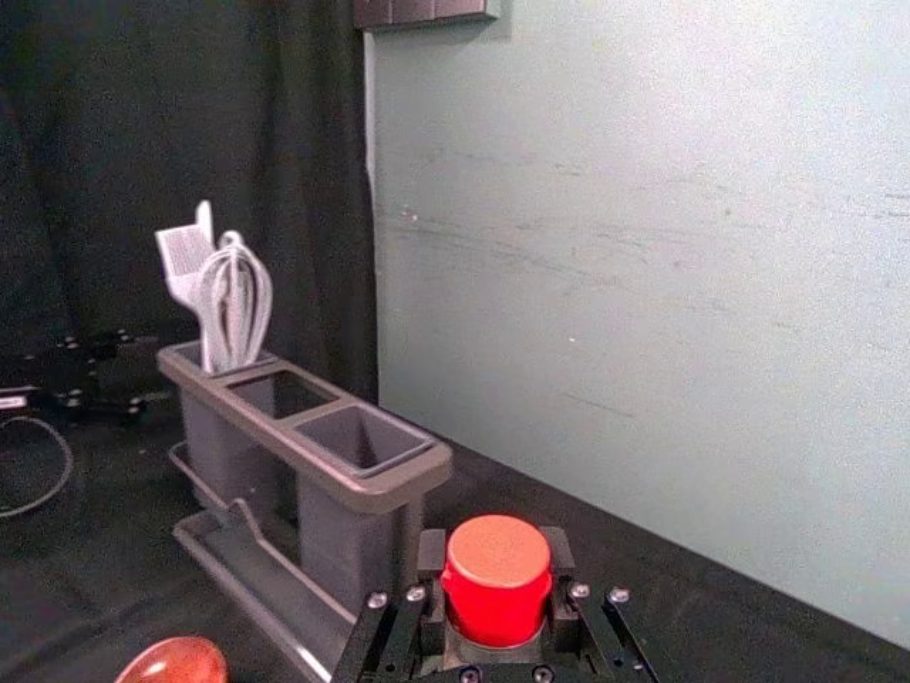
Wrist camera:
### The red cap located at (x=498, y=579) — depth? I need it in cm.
Around 13.1 cm.

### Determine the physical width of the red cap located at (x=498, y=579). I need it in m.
Looks like 0.027 m.

